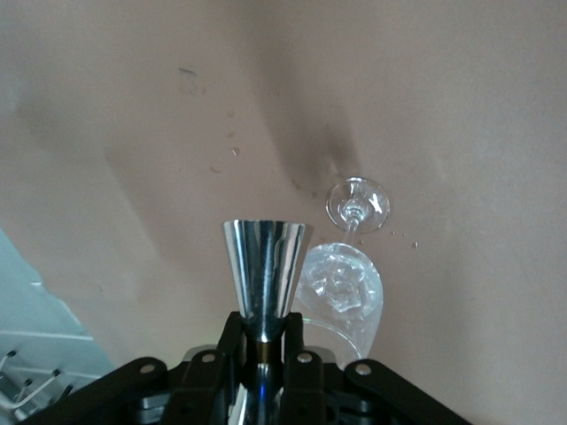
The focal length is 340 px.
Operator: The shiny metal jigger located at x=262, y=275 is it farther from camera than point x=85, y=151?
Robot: No
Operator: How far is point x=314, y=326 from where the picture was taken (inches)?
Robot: Around 12.3 in
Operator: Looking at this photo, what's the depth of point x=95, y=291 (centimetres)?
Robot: Around 63.4 cm
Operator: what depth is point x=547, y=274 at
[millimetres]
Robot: Around 349 mm
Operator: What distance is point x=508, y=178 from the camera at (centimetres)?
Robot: Around 31.3 cm
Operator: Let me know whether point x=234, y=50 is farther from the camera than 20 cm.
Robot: Yes
